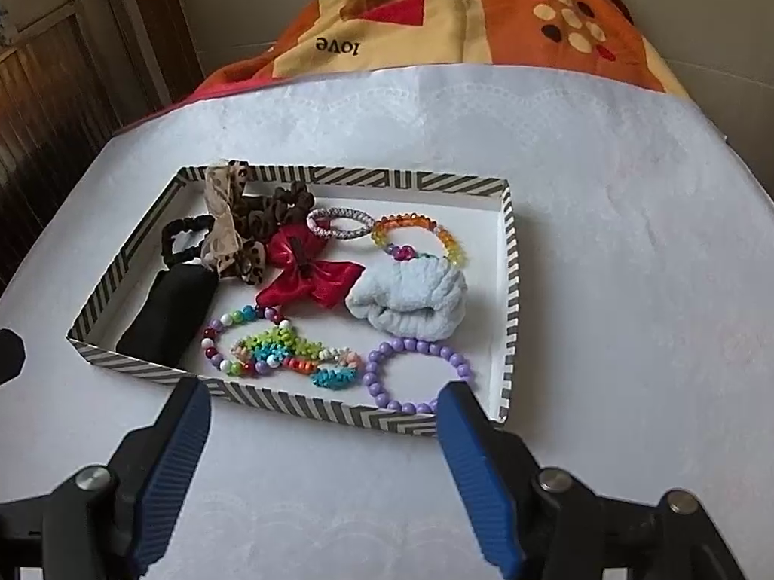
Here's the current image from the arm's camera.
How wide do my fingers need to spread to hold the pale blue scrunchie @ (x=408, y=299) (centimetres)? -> Best guess: 5.5 cm.
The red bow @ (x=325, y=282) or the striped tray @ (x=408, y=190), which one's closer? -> The red bow, I think.
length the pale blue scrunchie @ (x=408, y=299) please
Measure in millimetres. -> around 80 mm
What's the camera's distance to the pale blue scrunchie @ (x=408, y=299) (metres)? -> 0.306 m from the camera.
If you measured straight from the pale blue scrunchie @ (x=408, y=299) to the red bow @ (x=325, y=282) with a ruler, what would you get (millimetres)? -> Close to 67 mm.
